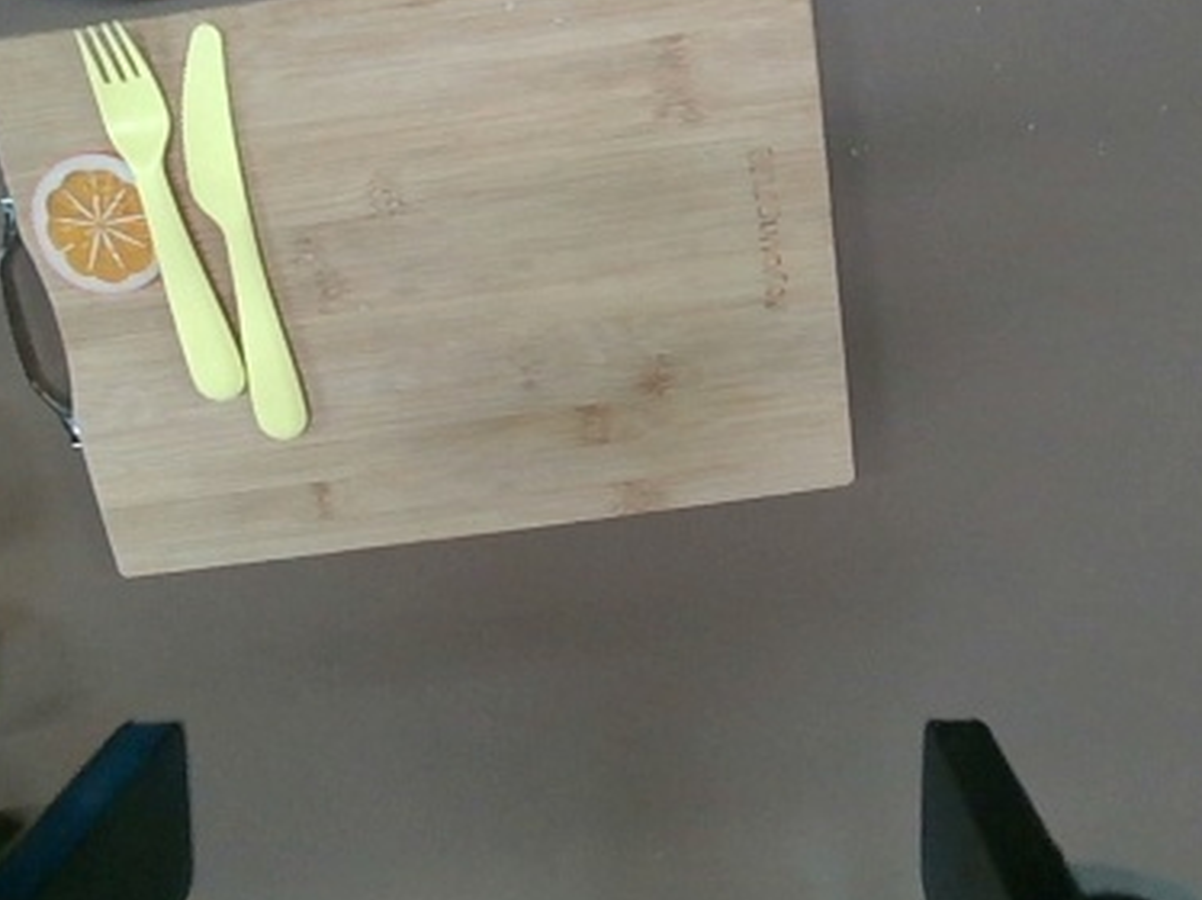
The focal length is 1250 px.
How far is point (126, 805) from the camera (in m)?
0.13
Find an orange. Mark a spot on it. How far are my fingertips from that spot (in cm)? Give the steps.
Where the fingertips would meet: at (558, 748), depth: about 16.4 cm
Orange: at (94, 239), depth: about 50.1 cm
Forward = object depth - fingertip depth = 50.1 - 16.4 = 33.7 cm
Right of the fingertips: about -20.9 cm
Down from the fingertips: about -7.8 cm
Straight-line distance = sqrt(forward^2 + right^2 + down^2) = sqrt(33.7^2 + (-20.9)^2 + (-7.8)^2) = 40.4 cm
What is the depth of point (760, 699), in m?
0.59
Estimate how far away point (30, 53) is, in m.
0.48
